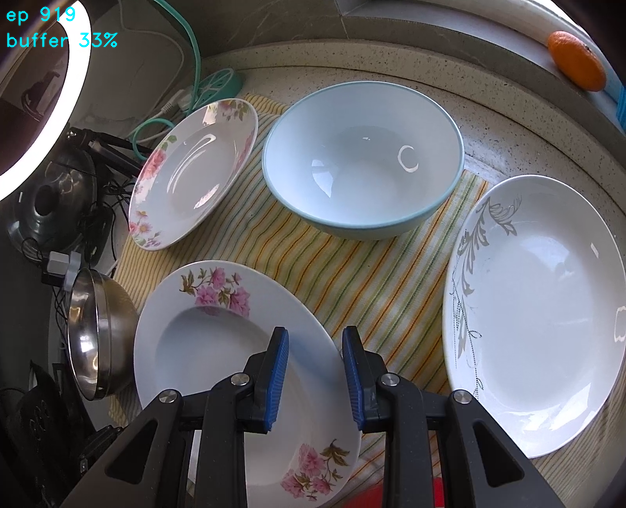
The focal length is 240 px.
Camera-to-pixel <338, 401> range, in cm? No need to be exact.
roughly 11 cm
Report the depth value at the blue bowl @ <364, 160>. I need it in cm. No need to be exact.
roughly 14 cm
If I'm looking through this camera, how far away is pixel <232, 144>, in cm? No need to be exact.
roughly 21 cm
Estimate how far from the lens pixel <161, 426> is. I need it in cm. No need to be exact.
roughly 5 cm
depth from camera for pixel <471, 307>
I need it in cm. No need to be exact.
roughly 12 cm
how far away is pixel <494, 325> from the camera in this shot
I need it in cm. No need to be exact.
roughly 12 cm
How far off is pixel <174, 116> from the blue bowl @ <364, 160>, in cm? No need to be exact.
roughly 37 cm
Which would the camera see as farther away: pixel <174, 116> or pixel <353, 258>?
pixel <174, 116>
